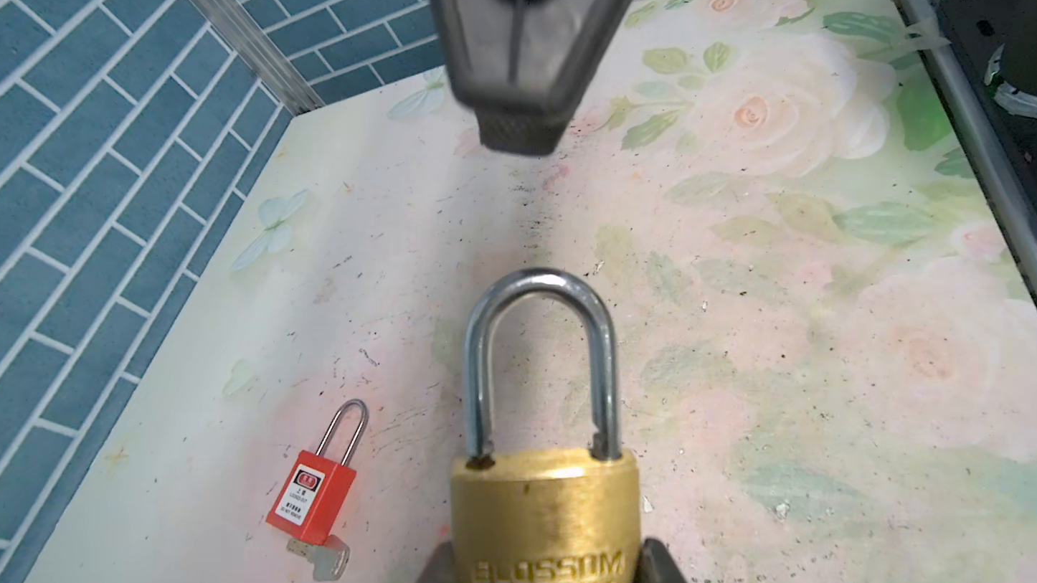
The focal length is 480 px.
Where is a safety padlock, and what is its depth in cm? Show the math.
Pixel: (309, 501)
Edge pixels: (299, 454), (352, 482)
Apparent span = √((352 − 299)² + (482 − 454)²) = 60 px
Actual span ≈ 4.2 cm
Depth = focal length × actual span ÷ apparent span = 480 × 4.2 ÷ 60 = 33.6 cm
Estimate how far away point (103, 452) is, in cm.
45.7
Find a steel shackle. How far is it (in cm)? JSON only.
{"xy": [352, 402], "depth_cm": 36.1}
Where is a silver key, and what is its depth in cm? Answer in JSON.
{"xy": [328, 558], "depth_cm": 30.4}
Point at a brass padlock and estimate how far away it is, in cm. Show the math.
Pixel: (543, 507)
Edge pixels: (468, 446), (619, 444)
Apparent span = √((619 − 468)² + (446 − 444)²) = 151 px
Actual span ≈ 2.9 cm
Depth = focal length × actual span ÷ apparent span = 480 × 2.9 ÷ 151 = 9.2 cm
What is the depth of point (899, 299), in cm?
25.4
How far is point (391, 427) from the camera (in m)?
0.340
